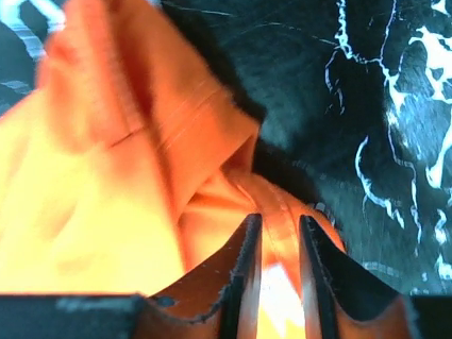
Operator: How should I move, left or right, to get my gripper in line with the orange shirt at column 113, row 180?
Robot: left
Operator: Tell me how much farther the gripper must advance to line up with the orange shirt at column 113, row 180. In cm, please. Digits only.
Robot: 1.6
